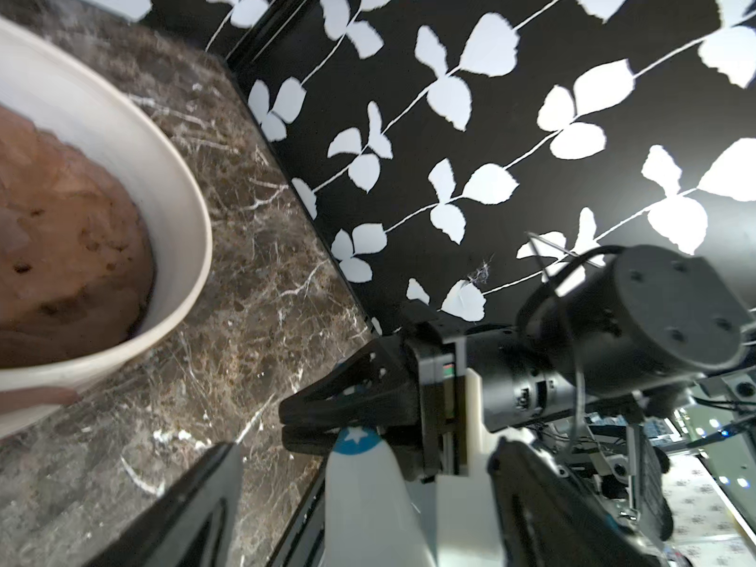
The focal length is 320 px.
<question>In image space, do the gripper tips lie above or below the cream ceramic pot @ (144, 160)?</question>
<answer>below</answer>
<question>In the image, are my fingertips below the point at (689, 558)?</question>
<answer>no</answer>
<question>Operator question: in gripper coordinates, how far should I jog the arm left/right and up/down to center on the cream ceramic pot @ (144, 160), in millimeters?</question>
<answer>175 millimeters to the left, 50 millimeters up</answer>
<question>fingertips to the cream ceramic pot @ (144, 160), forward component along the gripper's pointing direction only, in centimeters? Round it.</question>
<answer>20 centimeters</answer>
